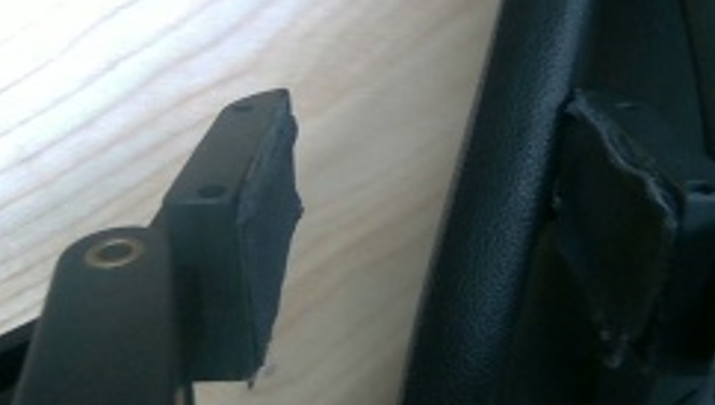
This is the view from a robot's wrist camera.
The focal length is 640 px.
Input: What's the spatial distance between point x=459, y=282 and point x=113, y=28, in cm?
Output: 11.0 cm or so.
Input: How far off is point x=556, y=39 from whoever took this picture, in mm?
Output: 108 mm from the camera.
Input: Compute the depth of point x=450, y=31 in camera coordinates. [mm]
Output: Point x=450, y=31 sits about 170 mm away.
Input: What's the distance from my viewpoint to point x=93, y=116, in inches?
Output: Looks like 6.1 in.
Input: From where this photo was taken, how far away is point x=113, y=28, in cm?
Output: Estimated at 15.8 cm.
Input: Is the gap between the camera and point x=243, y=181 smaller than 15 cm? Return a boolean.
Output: True
